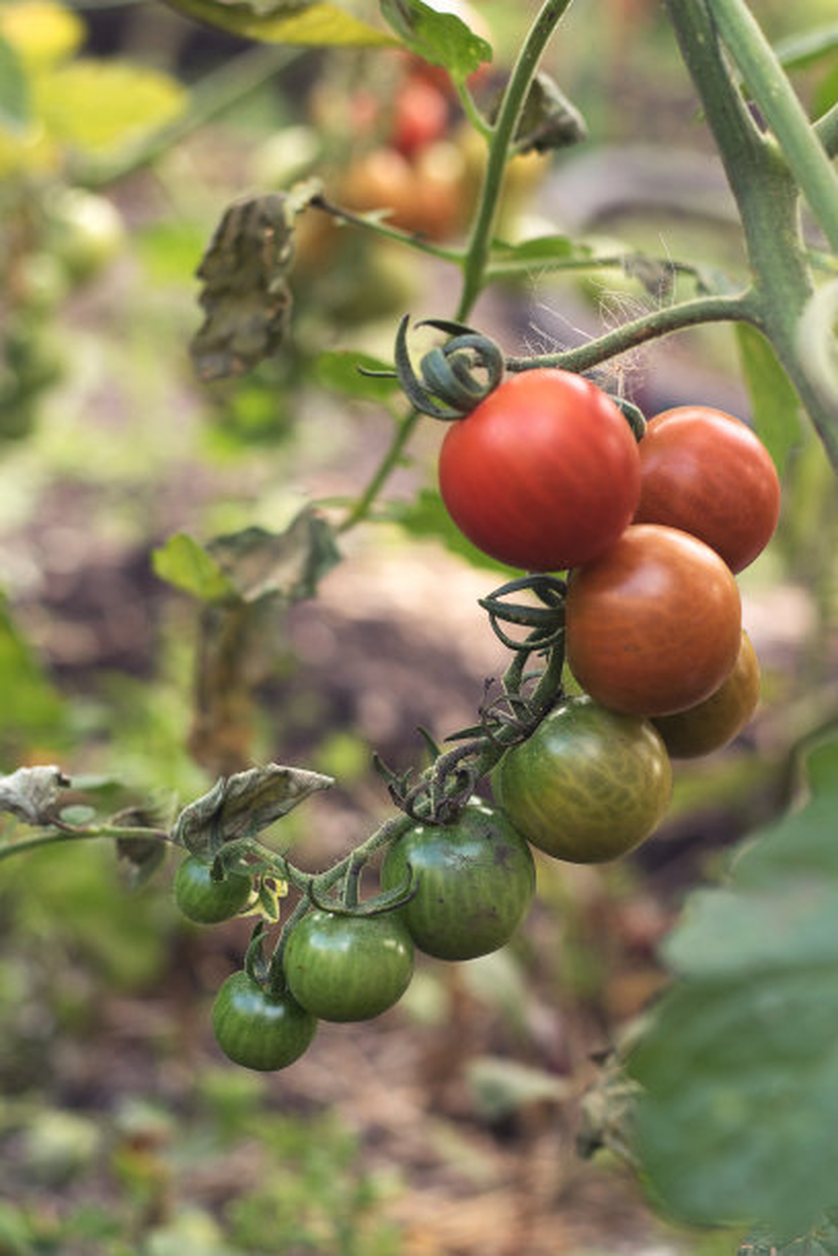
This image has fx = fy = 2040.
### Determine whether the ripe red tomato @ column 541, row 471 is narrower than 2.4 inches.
Yes.

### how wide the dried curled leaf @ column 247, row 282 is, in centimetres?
1.9 centimetres.

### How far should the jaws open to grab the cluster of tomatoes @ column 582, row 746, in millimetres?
56 millimetres.

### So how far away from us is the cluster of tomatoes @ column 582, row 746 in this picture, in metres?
0.316 metres.

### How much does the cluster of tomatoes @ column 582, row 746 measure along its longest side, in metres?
0.120 metres.

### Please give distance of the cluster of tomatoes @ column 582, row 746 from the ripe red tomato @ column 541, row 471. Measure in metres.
0.044 metres.

